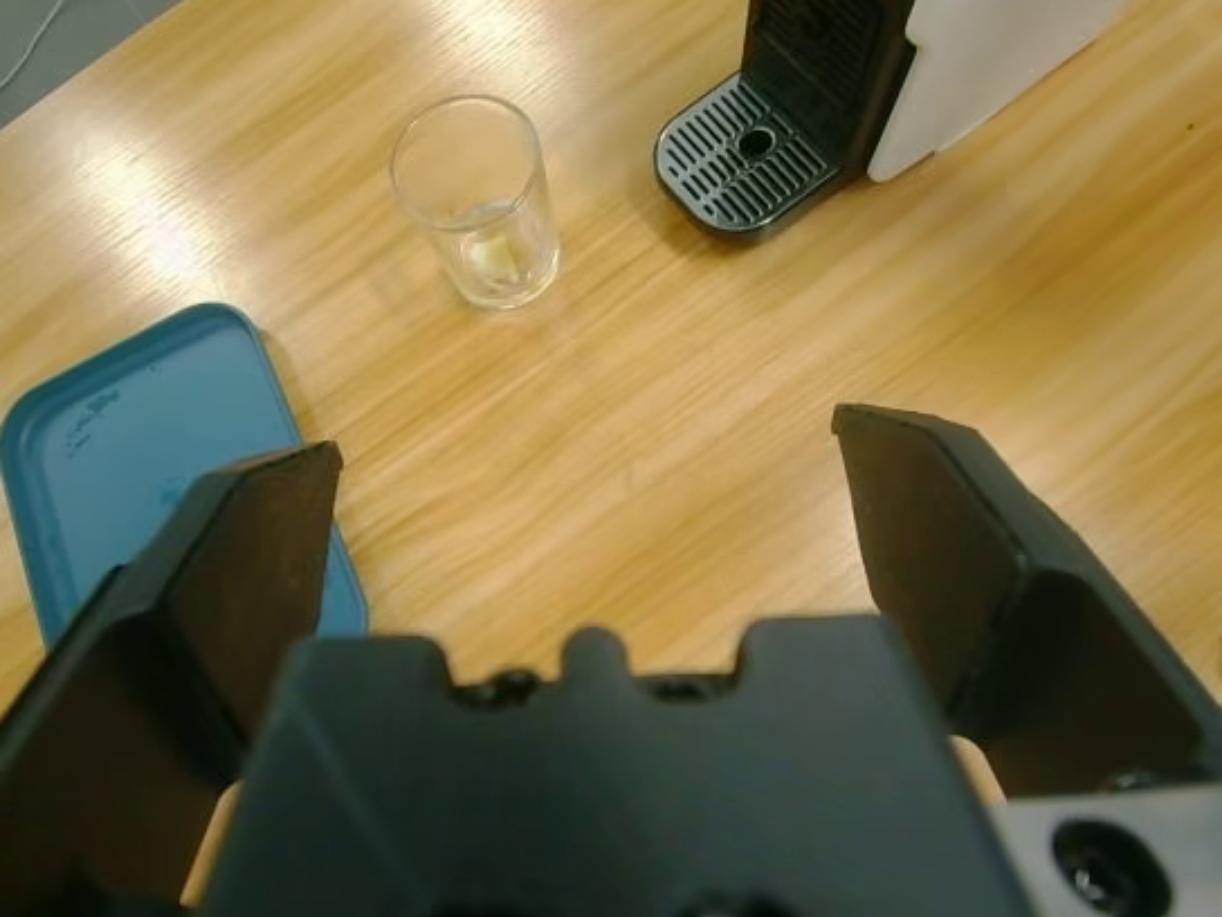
What gripper opening do I need for the drip tray? In cm, please. Use a full sentence.
=> The width of the drip tray is 8.2 centimetres.
